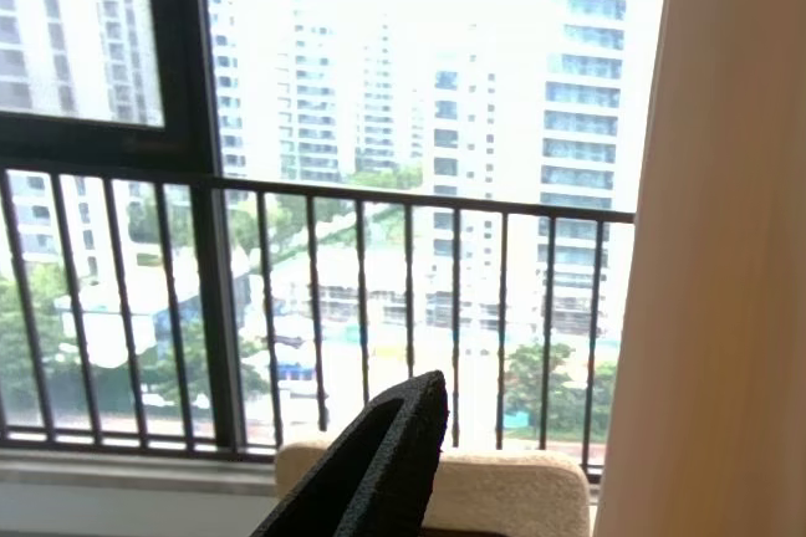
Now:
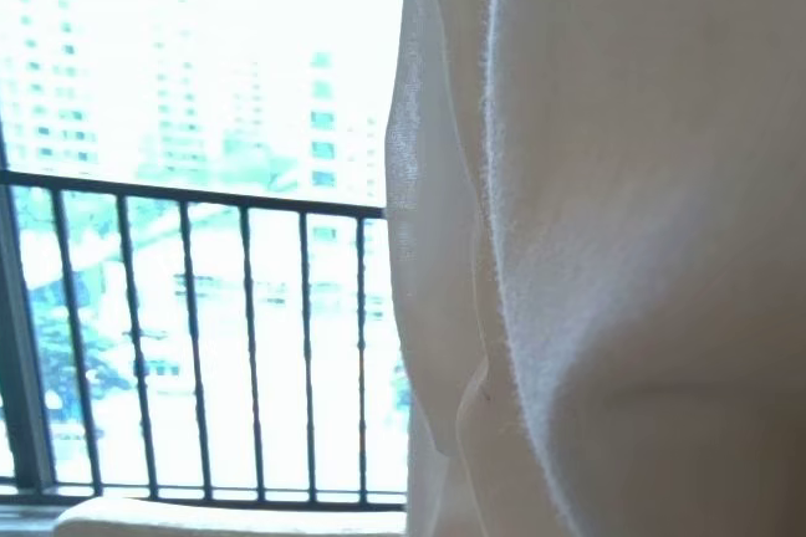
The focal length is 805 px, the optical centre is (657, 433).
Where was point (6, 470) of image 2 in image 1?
[209, 432]
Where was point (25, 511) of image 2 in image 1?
[223, 466]
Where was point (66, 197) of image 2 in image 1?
[267, 198]
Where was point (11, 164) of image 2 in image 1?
[226, 172]
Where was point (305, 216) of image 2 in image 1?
[464, 218]
